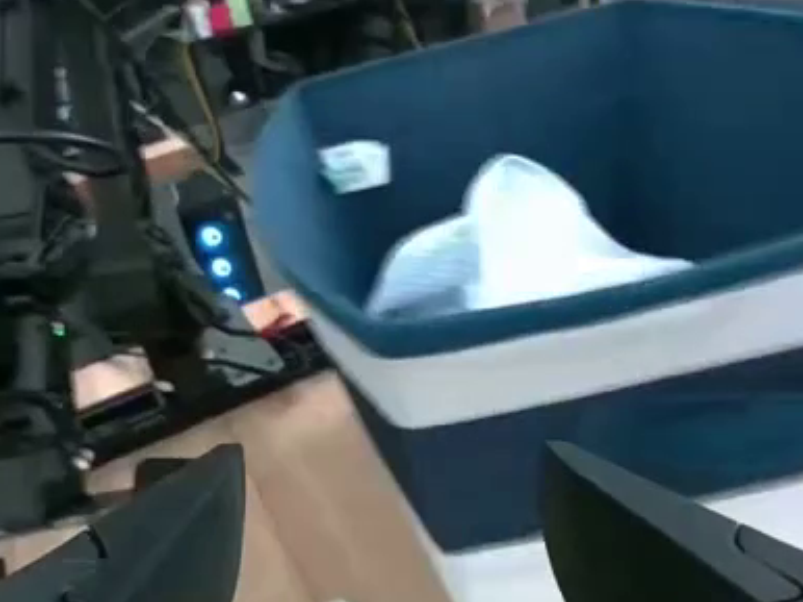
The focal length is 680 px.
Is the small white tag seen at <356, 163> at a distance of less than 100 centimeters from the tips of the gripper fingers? Yes
